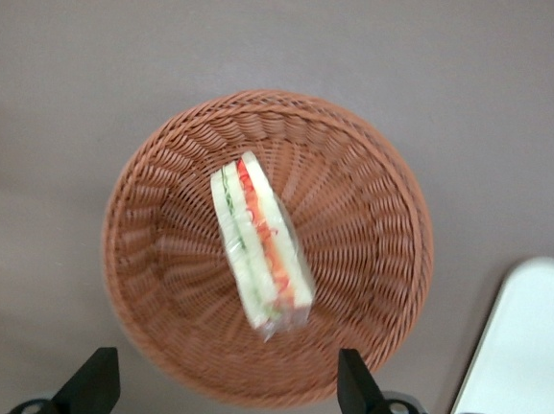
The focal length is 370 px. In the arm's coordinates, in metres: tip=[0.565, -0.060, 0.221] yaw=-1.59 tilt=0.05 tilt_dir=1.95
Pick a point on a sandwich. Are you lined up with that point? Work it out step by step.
Sandwich: at (259, 245)
Going straight down, the gripper lands at: (248, 278)
Offset right in the picture ≈ 0.009 m
Offset up in the picture ≈ 0.022 m
Picture right, in the arm's axes = (cos(yaw), sin(yaw)) = (cos(-1.59), sin(-1.59)) = (-0.019, -1.000)
Picture up, in the arm's axes = (-sin(yaw), cos(yaw)) = (1.000, -0.019)
Move = offset right · picture right + offset up · picture up = 0.009 · (-0.019, -1.000) + 0.022 · (1.000, -0.019) = (0.022, -0.009) m
Target = tip + move = (0.565, -0.060) + (0.022, -0.009) = (0.587, -0.069) m
Distance to move = √(0.022² + (-0.009)²) = 0.024 m
Lined up (within 0.02 m)? 0.024 ≥ 0.02, so no
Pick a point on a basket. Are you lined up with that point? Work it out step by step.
Basket: at (372, 183)
Going straight down, the gripper lands at: (248, 278)
Offset right in the picture ≈ 0.107 m
Offset up in the picture ≈ 0.064 m
Picture right, in the arm's axes = (cos(yaw), sin(yaw)) = (cos(-1.59), sin(-1.59)) = (-0.019, -1.000)
Picture up, in the arm's axes = (-sin(yaw), cos(yaw)) = (1.000, -0.019)
Move = offset right · picture right + offset up · picture up = 0.107 · (-0.019, -1.000) + 0.064 · (1.000, -0.019) = (0.062, -0.108) m
Target = tip + move = (0.565, -0.060) + (0.062, -0.108) = (0.627, -0.168) m
Distance to move = √(0.062² + (-0.108)²) = 0.125 m
Lined up (within 0.02 m)? 0.125 ≥ 0.02, so no
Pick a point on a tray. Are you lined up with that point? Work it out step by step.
Tray: at (525, 354)
Going straight down, the gripper lands at: (248, 278)
Offset right in the picture ≈ 0.285 m
Offset up in the picture ≈ -0.120 m
Picture right, in the arm's axes = (cos(yaw), sin(yaw)) = (cos(-1.59), sin(-1.59)) = (-0.019, -1.000)
Picture up, in the arm's axes = (-sin(yaw), cos(yaw)) = (1.000, -0.019)
Move = offset right · picture right + offset up · picture up = 0.285 · (-0.019, -1.000) + (-0.120) · (1.000, -0.019) = (-0.125, -0.283) m
Target = tip + move = (0.565, -0.060) + (-0.125, -0.283) = (0.440, -0.343) m
Distance to move = √((-0.125)² + (-0.283)²) = 0.309 m
Lined up (within 0.02 m)? 0.309 ≥ 0.02, so no
